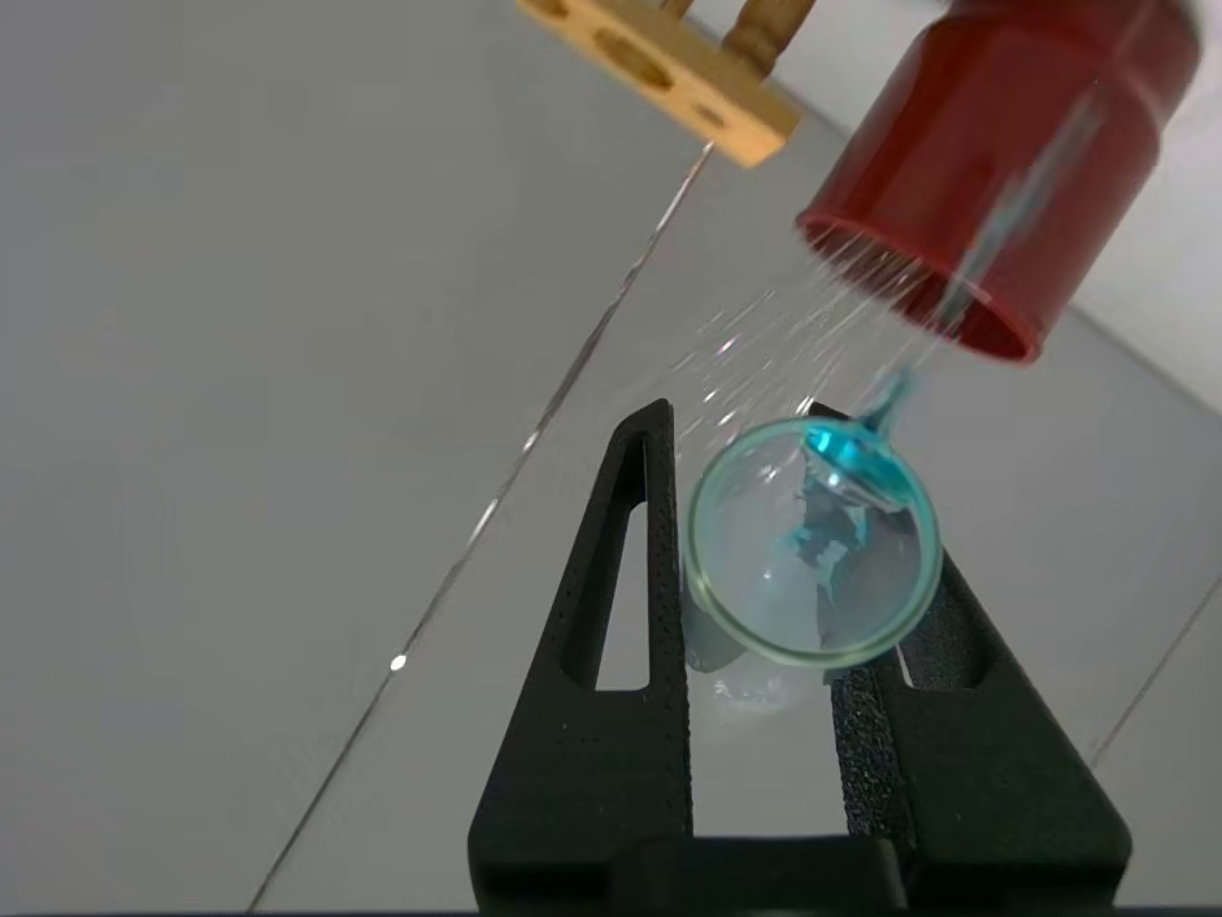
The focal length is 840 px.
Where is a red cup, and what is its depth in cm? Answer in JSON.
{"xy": [1020, 66], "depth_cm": 21.1}
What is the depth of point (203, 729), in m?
0.441
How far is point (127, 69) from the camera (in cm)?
36.4
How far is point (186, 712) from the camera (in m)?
0.437
